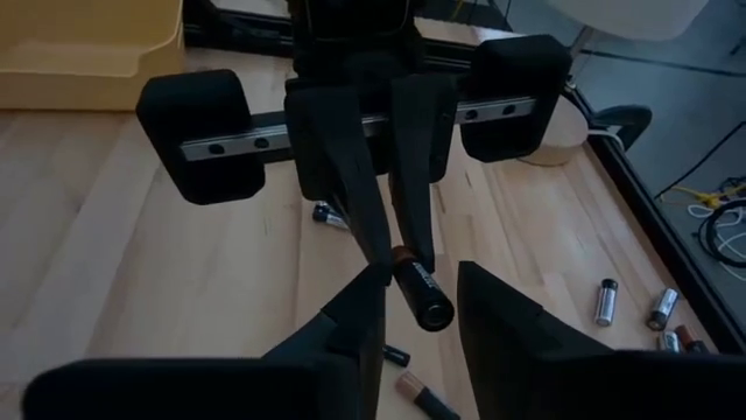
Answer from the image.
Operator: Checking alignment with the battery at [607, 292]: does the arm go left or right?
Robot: Looks like right.
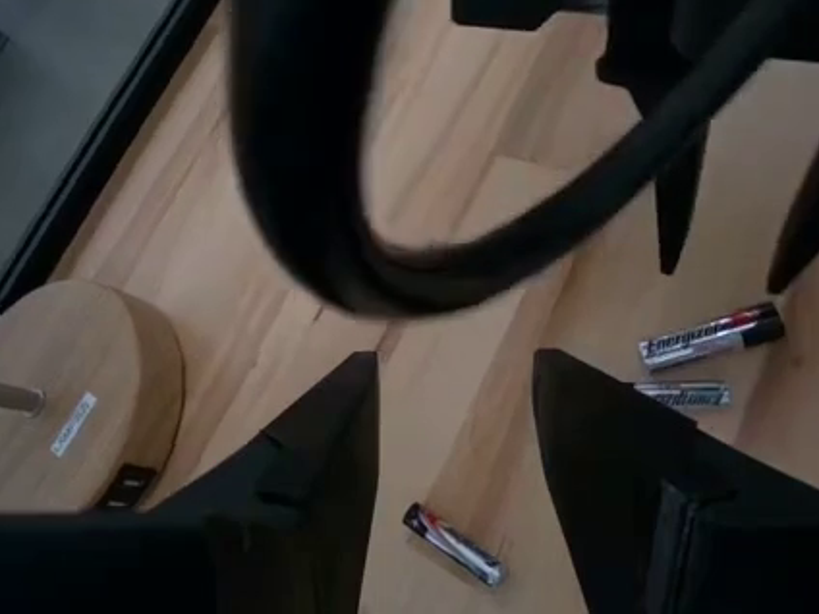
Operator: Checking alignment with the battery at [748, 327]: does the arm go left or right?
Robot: Looks like right.
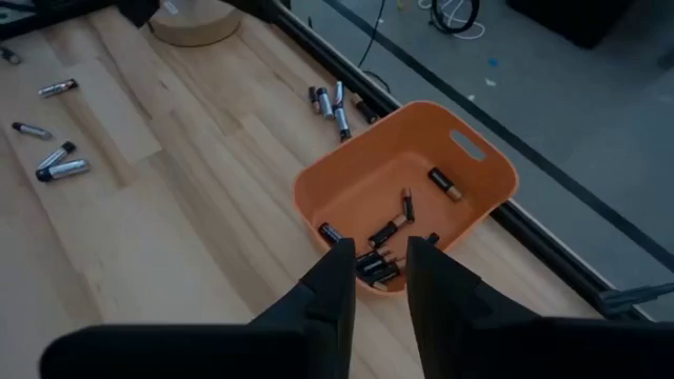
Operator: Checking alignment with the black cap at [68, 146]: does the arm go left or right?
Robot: Looks like left.
